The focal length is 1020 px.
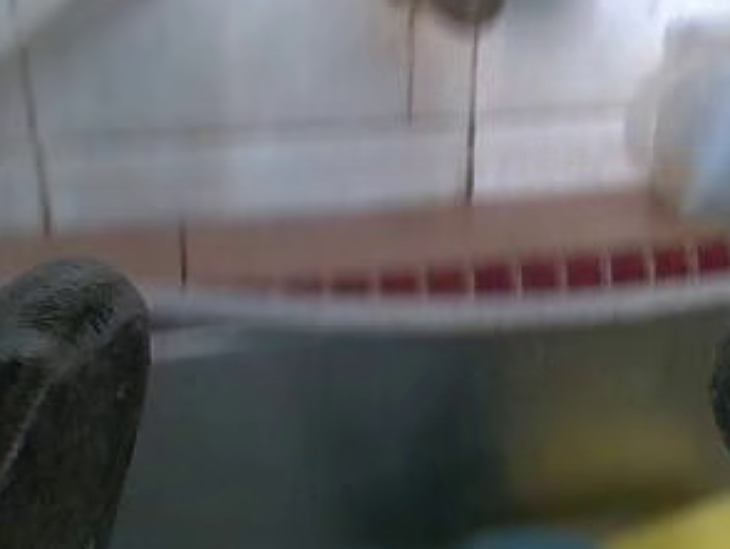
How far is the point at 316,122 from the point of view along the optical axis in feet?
1.412

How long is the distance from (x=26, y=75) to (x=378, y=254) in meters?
0.159

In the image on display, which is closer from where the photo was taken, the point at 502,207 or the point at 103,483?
the point at 103,483

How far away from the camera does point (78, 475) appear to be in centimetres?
8.1

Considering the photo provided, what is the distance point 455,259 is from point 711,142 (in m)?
0.116

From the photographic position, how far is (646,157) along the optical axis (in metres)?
0.447

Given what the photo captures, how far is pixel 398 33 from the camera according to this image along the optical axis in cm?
41.9

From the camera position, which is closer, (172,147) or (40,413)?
(40,413)

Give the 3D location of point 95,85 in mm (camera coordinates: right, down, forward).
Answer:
(-110, -77, 404)

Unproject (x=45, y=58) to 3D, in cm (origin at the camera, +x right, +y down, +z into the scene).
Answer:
(-12.7, -8.6, 39.4)

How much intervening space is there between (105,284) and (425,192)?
36.3cm

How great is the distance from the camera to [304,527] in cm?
41.9

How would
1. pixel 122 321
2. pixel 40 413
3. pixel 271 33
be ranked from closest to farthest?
pixel 40 413, pixel 122 321, pixel 271 33

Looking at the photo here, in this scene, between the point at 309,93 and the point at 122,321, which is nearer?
the point at 122,321

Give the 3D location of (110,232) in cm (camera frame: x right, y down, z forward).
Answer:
(-10.9, -1.8, 42.5)

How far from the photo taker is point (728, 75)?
39.8 centimetres

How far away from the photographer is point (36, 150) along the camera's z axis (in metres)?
0.411

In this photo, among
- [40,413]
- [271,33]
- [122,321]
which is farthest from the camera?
[271,33]

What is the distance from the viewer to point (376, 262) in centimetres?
40.7

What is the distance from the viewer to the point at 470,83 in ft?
1.431

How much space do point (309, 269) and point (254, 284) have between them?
0.082ft

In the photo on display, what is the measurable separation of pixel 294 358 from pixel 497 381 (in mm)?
84

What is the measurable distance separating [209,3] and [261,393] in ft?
0.513
